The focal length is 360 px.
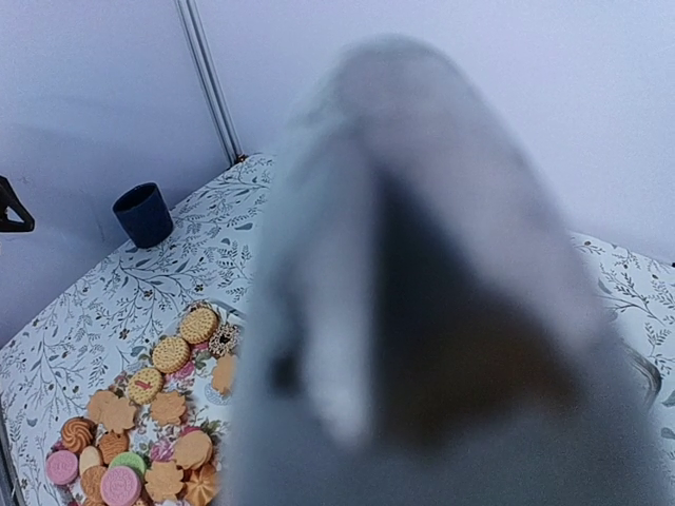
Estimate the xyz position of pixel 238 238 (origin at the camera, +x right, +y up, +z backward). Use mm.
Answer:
(-154, 19, -536)

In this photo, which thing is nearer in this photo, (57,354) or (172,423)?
(172,423)

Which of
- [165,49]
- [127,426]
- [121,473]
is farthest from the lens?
[165,49]

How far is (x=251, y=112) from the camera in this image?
0.706 meters

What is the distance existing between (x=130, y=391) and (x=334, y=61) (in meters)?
0.538

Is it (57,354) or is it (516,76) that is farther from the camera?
(57,354)

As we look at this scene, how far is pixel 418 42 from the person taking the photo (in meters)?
0.412

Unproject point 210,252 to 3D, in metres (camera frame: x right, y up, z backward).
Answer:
(-0.196, -0.002, -0.524)

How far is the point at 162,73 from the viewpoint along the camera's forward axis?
0.617m

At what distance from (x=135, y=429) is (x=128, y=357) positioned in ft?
0.369

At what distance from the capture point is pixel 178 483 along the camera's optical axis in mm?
245

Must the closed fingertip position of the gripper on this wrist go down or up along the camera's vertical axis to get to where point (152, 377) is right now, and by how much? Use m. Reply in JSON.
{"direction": "down", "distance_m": 0.089}

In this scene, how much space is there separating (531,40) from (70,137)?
0.738 metres

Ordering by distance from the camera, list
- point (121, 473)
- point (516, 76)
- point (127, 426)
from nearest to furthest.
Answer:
point (121, 473) < point (127, 426) < point (516, 76)

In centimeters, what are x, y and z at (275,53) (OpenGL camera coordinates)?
(-11.2, 35.1, -56.3)

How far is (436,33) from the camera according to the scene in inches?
15.32

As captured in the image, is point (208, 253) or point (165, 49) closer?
point (208, 253)

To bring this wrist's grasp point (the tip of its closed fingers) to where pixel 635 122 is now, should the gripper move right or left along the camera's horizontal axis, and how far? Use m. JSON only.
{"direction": "right", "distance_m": 0.337}

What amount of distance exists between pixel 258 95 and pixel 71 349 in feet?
1.868

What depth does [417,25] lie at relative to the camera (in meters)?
0.397

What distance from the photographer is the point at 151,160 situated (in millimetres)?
663

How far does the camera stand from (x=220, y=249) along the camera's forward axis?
525 millimetres

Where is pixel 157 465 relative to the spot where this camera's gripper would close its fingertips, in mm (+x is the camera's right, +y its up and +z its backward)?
(-167, -143, -166)

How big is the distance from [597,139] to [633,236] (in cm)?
14.3

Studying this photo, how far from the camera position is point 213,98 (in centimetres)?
72.1

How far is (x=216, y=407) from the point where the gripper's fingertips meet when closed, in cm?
27.6

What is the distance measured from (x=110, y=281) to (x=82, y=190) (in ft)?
0.665
